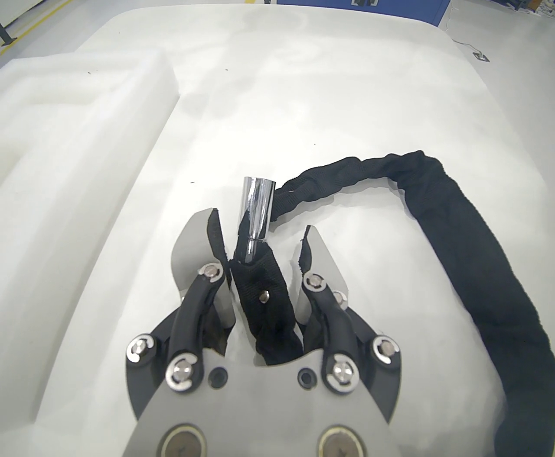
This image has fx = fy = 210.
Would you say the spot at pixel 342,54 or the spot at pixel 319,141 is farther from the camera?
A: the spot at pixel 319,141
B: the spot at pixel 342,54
B

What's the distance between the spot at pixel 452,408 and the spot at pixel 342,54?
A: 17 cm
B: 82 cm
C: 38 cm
C

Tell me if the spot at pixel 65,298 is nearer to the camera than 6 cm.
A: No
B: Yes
A

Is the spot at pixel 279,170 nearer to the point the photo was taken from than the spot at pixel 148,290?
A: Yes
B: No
B

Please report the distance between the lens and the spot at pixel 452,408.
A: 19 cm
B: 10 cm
B

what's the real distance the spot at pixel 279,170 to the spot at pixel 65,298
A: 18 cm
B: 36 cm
A

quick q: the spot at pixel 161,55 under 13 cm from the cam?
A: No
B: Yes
A

